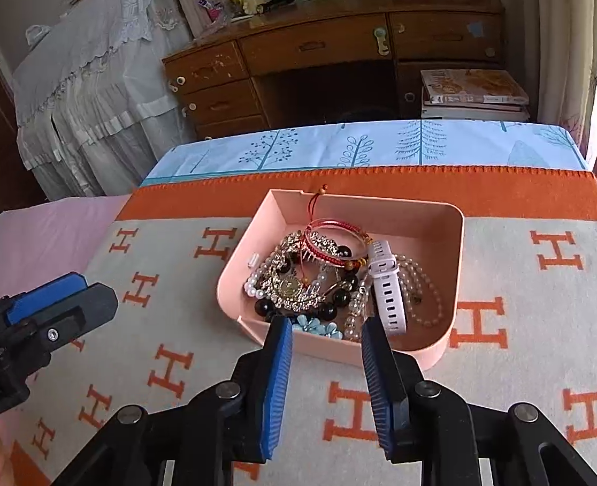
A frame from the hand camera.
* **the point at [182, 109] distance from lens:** 1.362 m
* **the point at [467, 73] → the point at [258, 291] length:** 0.829 m
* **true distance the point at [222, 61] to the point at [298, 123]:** 0.449 m
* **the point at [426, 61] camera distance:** 0.881 m
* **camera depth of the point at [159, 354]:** 0.302 m
